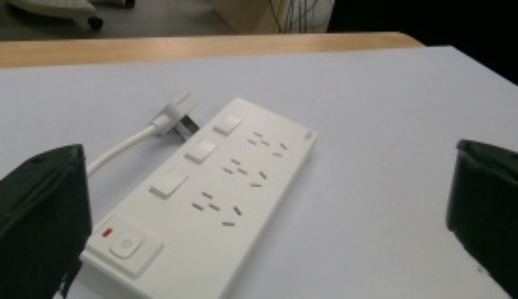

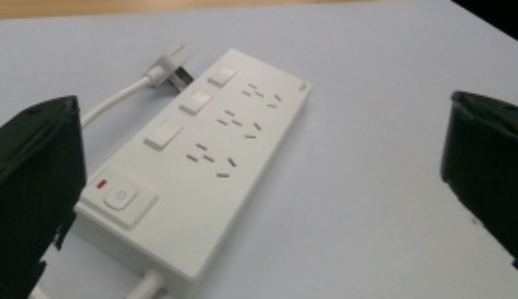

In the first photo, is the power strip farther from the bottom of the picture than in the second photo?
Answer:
no
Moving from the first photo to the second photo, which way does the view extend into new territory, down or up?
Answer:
down
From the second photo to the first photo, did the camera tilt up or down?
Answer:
up
